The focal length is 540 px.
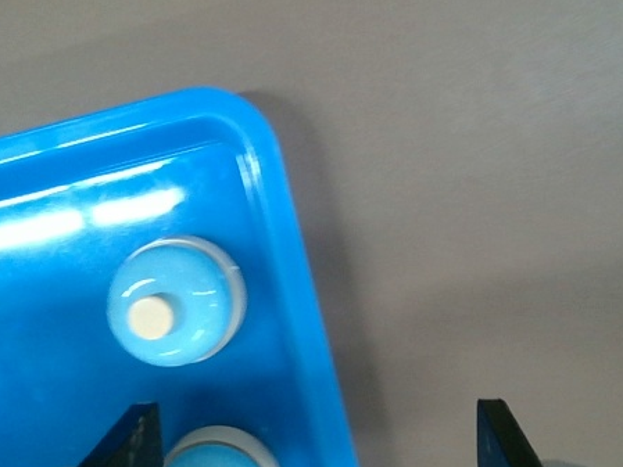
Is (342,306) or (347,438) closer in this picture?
(347,438)

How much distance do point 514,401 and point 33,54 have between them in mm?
306

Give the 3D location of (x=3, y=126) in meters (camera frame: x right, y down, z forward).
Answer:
(-0.162, -0.057, 0.293)

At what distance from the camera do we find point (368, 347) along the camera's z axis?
27.7cm

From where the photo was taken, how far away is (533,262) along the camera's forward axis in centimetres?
26.0

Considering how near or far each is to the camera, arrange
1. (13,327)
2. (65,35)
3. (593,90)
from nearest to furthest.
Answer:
(593,90) < (65,35) < (13,327)

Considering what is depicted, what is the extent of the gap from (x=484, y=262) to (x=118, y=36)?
0.218 metres

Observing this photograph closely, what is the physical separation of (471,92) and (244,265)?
5.60 inches

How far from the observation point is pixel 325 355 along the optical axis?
9.83 inches

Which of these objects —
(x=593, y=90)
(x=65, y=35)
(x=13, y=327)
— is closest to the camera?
(x=593, y=90)

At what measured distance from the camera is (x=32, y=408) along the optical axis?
1.007ft

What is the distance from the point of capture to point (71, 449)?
0.307m

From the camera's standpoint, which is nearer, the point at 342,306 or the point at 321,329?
the point at 321,329

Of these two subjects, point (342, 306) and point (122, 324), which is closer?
point (122, 324)

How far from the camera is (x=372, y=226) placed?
27.0 centimetres

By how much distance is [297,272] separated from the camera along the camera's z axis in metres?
0.247

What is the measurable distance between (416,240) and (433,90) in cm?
7.5

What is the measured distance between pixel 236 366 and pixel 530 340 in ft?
0.498

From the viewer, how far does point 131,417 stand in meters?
0.142

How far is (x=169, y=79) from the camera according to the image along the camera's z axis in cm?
27.6

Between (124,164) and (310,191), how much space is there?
0.096m

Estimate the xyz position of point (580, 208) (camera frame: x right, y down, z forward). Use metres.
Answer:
(0.132, -0.012, 0.253)

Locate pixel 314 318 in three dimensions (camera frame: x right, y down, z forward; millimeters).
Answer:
(2, 39, 248)
